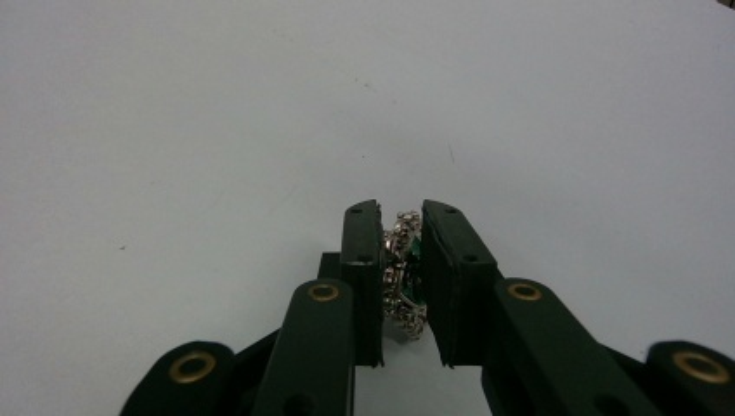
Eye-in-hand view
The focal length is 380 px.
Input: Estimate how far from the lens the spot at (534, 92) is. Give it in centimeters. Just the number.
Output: 19
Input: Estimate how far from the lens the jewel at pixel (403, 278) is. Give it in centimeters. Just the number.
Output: 9
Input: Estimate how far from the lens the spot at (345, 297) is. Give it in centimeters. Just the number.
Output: 7
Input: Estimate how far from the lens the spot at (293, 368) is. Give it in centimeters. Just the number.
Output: 5
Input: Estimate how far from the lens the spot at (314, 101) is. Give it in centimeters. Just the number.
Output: 16
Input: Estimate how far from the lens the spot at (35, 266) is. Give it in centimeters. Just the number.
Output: 11
